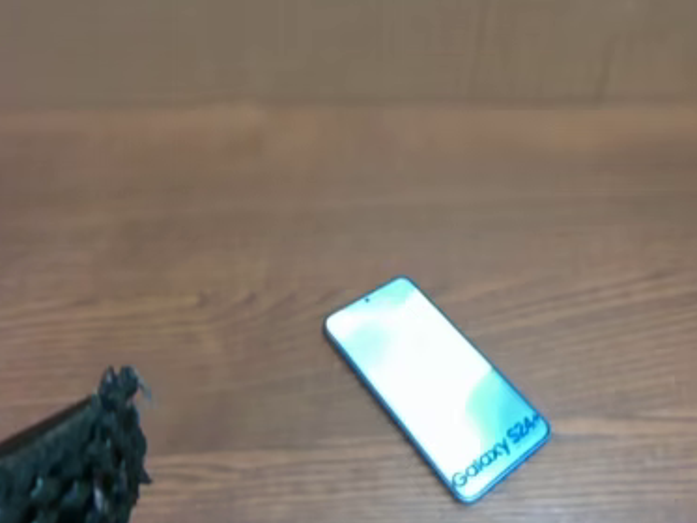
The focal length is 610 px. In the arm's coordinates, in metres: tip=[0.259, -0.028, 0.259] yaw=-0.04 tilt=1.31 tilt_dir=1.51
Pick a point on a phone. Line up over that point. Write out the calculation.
Phone: pixel (469, 423)
Going straight down, the gripper lands: below the image
Error right in the image ~ 0.044 m
Error up in the image ~ 0.146 m
Image right, in the arm's axes = (cos(yaw), sin(yaw)) = (cos(-0.04), sin(-0.04)) = (0.999, -0.040)
Image up, in the arm's axes = (-sin(yaw), cos(yaw)) = (0.040, 0.999)
Move = error right * image right + error up * image up = 0.044 * (0.999, -0.040) + 0.146 * (0.040, 0.999) = (0.050, 0.144) m
Goal = tip + move = (0.259, -0.028) + (0.050, 0.144) = (0.309, 0.116) m
Distance to move = sqrt(0.050**2 + 0.144**2) = 0.152 m
Lined up before moving (within 0.02 m)? 0.152 >= 0.02, so no
